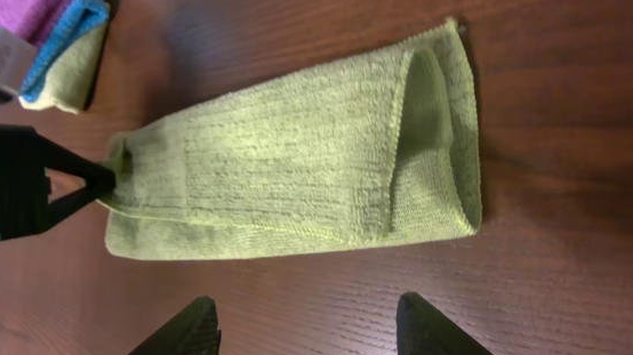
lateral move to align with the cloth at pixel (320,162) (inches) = right: 0.4
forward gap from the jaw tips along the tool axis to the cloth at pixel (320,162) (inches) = 3.8
